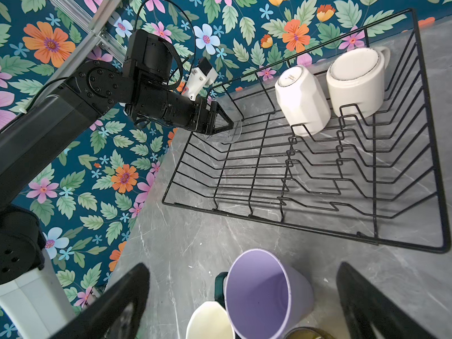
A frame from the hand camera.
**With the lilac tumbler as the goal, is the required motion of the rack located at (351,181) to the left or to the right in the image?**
left

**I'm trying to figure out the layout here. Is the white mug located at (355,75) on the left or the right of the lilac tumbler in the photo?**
right

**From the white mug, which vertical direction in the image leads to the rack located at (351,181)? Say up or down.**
down

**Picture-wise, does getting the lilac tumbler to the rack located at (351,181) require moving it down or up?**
up

